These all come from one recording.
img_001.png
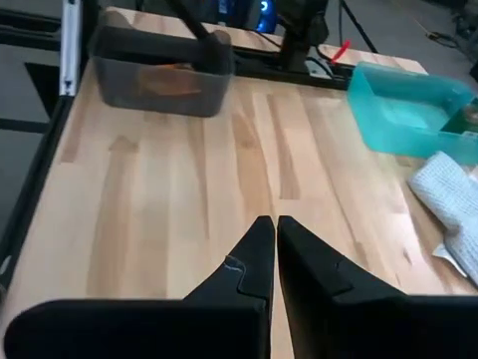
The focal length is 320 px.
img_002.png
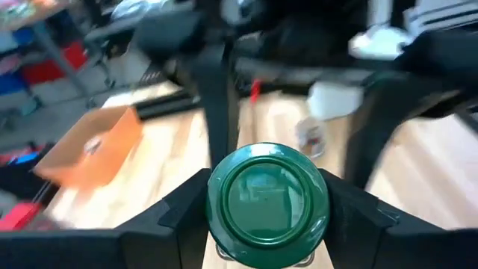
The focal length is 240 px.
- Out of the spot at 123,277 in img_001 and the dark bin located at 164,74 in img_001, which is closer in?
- the spot at 123,277 in img_001
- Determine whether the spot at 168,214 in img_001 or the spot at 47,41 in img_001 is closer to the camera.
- the spot at 168,214 in img_001
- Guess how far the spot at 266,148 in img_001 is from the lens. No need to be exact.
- 496 mm
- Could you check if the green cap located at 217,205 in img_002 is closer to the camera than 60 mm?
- nope
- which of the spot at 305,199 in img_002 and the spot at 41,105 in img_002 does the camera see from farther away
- the spot at 41,105 in img_002
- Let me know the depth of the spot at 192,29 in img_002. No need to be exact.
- 131 mm
